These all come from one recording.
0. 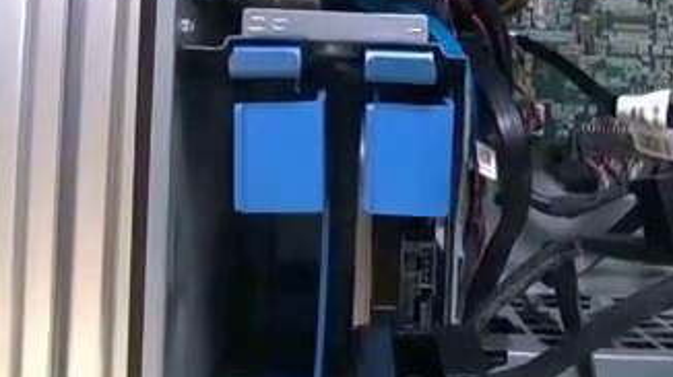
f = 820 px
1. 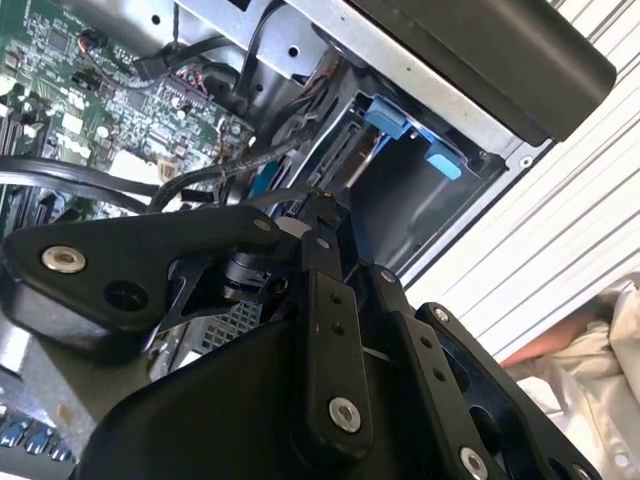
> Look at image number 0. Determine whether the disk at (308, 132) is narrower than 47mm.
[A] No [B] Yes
B
